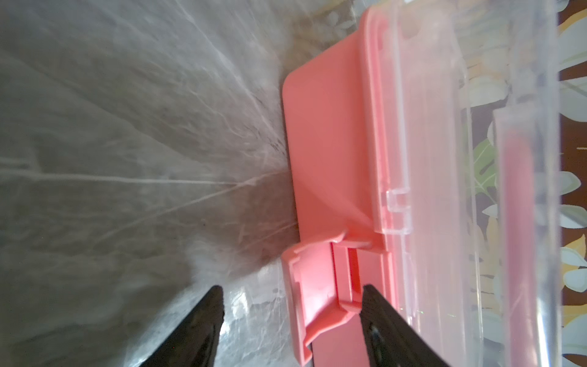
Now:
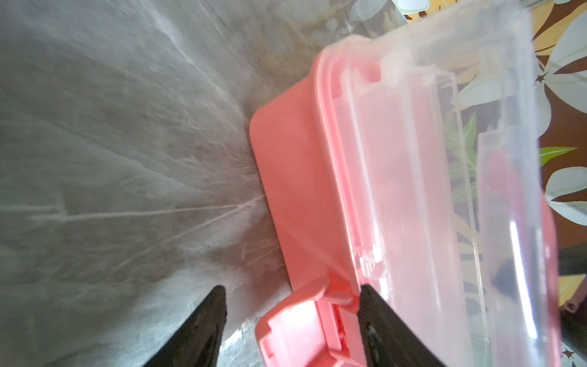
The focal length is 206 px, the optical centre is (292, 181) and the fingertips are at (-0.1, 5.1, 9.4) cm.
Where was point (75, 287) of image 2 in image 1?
[48, 257]
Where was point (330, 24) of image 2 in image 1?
[331, 18]
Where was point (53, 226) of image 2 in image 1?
[22, 183]
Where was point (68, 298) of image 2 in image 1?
[39, 269]
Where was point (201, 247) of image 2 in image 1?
[195, 225]
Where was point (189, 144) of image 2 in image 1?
[186, 109]
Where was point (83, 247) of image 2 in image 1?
[59, 212]
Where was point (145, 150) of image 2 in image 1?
[136, 109]
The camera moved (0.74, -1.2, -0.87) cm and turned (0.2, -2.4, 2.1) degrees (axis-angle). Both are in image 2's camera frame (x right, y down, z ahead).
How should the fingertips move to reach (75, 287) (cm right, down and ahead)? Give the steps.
Same point in image 1: (48, 257)
Lens distortion: small, but non-square pixels can throw off triangulation
Depth ≈ 8.3 cm
Right of the camera ≈ -8.8 cm
Down from the camera ≈ 4.0 cm
From the fingertips = (right, down, depth) − fingertips = (-8.8, 4.0, 8.3) − (-0.1, 5.1, 9.4) = (-8.7, -1.1, -1.1) cm
Would closing now pinch that exact spot? no
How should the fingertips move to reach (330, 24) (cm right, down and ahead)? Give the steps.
Same point in image 1: (331, 18)
Lens distortion: small
Without the rotation = (331, 18) rotated by (-0.2, 2.4, -2.1) degrees = (334, 16)
Disparity in y = 16 − 24 = -8 px, too small to triangulate
Depth ≈ 22.2 cm
Right of the camera ≈ 4.1 cm
Down from the camera ≈ -15.8 cm
From the fingertips = (right, down, depth) − fingertips = (4.1, -15.8, 22.2) − (-0.1, 5.1, 9.4) = (4.2, -20.9, 12.8) cm
Would closing now pinch that exact spot? no
